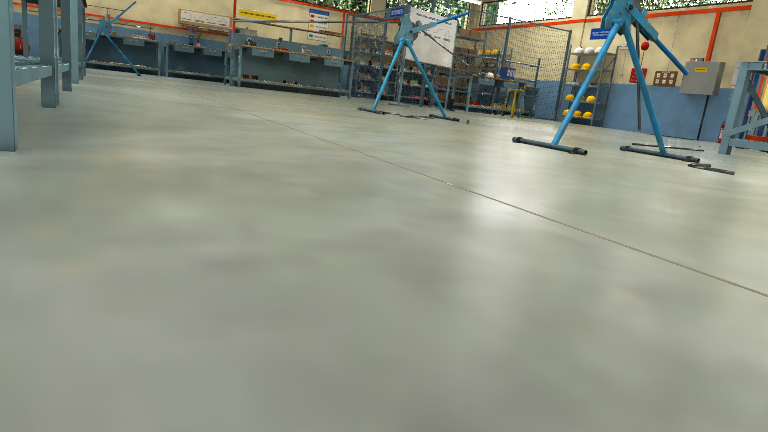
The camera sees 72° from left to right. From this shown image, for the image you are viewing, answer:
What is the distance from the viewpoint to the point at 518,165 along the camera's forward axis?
2.04 m

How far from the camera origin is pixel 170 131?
1.84m

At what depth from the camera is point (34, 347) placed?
39.0 centimetres

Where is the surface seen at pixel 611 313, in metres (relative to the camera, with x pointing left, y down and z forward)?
(-0.254, 0.109, 0.593)

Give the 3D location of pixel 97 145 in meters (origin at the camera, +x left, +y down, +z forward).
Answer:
(0.729, -0.179, 1.352)

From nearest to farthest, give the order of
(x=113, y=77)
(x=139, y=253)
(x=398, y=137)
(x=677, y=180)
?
(x=139, y=253) → (x=677, y=180) → (x=398, y=137) → (x=113, y=77)

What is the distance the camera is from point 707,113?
11218mm

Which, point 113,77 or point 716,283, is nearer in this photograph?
point 716,283

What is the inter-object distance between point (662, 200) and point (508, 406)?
4.498 ft

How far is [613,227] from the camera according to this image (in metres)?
1.07

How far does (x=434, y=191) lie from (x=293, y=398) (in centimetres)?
92.1

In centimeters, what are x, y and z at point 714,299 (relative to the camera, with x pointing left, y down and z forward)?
(-42.6, 10.8, 68.4)

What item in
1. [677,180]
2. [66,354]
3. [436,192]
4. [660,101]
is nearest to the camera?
[66,354]

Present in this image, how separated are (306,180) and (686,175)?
201.4 centimetres

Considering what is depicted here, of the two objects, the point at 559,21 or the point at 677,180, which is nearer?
the point at 677,180

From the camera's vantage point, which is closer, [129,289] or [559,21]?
[129,289]

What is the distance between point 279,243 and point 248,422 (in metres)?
0.39

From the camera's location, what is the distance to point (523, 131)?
531.4cm

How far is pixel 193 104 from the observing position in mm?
3503

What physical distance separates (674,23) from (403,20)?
359.59 inches

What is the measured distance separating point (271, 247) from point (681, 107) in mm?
13138

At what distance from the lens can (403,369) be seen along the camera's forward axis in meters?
0.42

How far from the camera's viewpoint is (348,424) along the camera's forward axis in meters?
0.34
